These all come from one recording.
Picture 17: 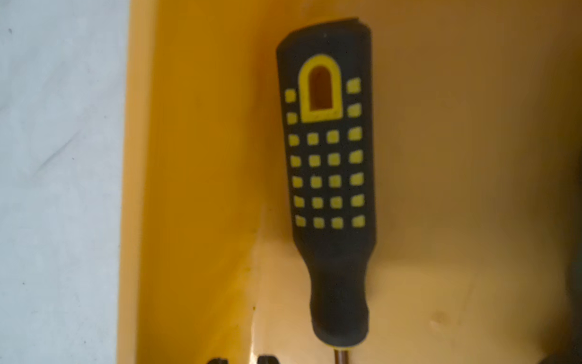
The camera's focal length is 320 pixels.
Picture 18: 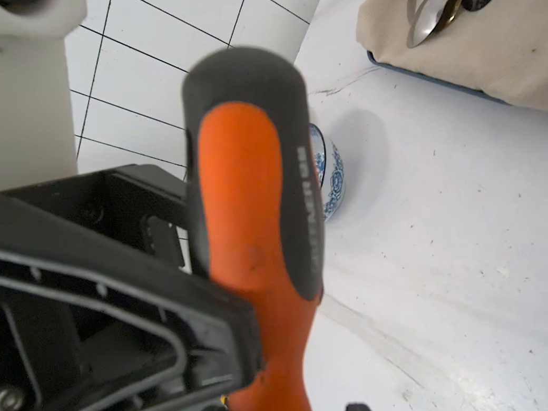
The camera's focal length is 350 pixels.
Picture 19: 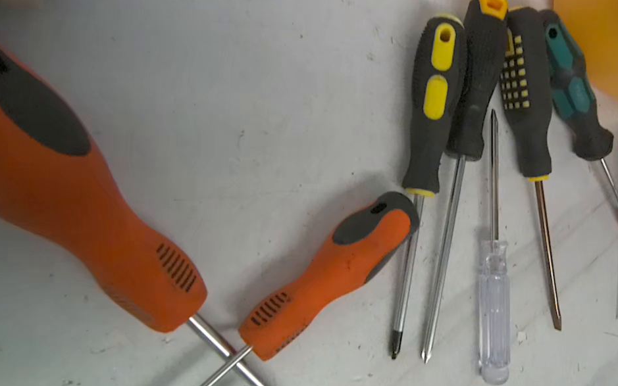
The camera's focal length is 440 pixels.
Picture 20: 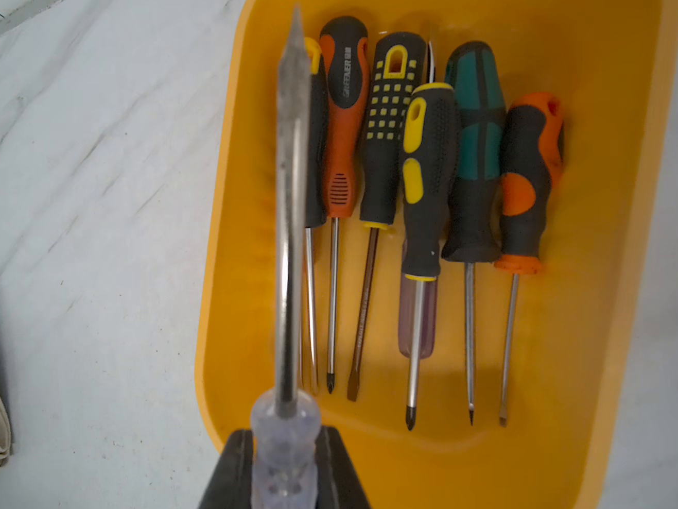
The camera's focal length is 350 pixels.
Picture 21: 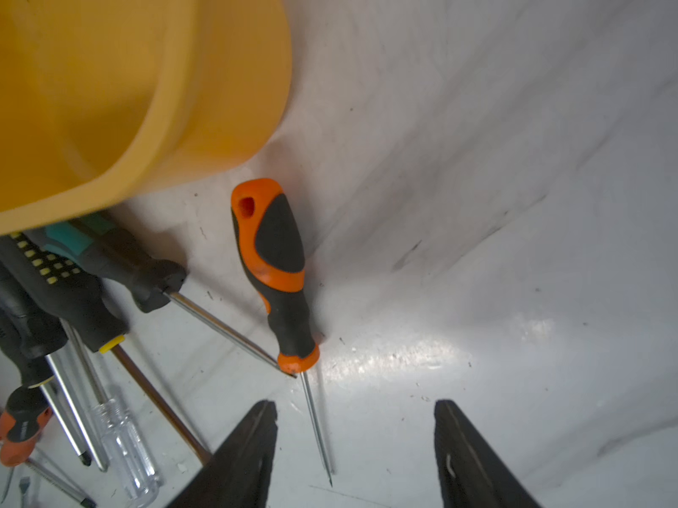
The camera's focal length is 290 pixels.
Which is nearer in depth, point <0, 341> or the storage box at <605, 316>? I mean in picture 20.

the storage box at <605, 316>

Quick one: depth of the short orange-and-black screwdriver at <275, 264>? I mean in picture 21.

10.8 cm

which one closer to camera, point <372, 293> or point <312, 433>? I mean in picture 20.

point <312, 433>

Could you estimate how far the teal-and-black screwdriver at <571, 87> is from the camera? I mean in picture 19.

24.1 cm

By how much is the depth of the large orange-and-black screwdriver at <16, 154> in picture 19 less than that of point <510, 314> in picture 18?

8.2 cm

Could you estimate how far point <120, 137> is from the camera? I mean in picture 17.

12.9 cm

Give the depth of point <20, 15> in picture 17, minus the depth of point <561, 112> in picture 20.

-5.3 cm

